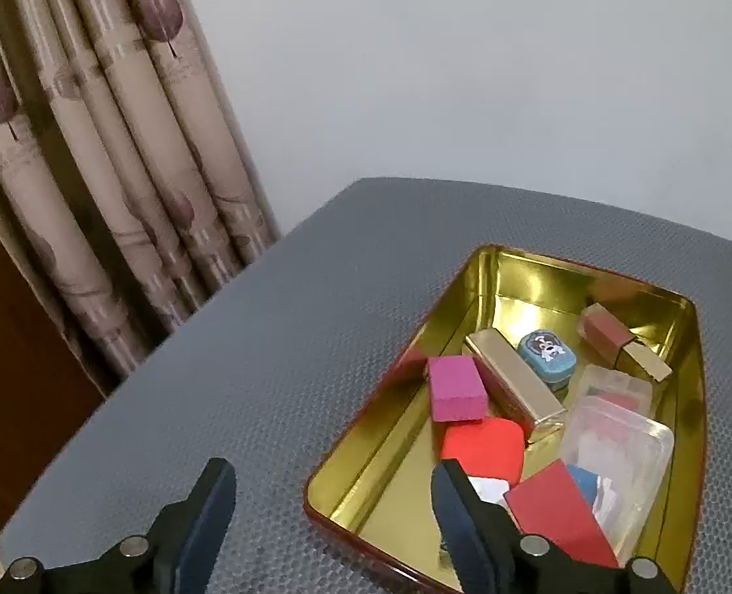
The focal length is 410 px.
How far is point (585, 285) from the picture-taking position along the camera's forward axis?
273 millimetres

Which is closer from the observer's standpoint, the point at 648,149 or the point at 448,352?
the point at 448,352

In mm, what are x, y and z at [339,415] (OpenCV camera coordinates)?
(-17, 78, 260)

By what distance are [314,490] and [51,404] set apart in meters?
0.587

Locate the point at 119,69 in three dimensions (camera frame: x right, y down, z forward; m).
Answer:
(-0.380, -0.389, 0.493)

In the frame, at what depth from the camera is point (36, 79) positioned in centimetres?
40.1

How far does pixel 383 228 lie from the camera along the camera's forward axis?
44.5 cm

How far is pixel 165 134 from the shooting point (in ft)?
1.903

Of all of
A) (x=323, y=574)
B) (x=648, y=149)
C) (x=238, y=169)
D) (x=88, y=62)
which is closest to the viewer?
(x=323, y=574)

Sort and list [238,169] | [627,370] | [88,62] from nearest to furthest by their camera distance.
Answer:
[627,370]
[88,62]
[238,169]

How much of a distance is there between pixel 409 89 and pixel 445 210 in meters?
0.181

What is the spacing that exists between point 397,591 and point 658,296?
0.832ft

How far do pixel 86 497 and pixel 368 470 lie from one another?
223 mm

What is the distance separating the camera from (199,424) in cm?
27.3

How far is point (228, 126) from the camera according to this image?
2.229 feet

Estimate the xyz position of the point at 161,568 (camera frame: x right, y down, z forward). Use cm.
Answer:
(-3.8, 5.1, 5.7)

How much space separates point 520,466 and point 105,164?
2.126 feet

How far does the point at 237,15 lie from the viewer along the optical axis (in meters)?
0.517

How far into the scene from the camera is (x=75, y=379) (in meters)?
0.519

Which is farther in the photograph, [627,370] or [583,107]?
[583,107]

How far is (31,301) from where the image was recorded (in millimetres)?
450

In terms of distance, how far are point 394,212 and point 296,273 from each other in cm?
14.2

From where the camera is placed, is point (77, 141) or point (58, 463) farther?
point (77, 141)
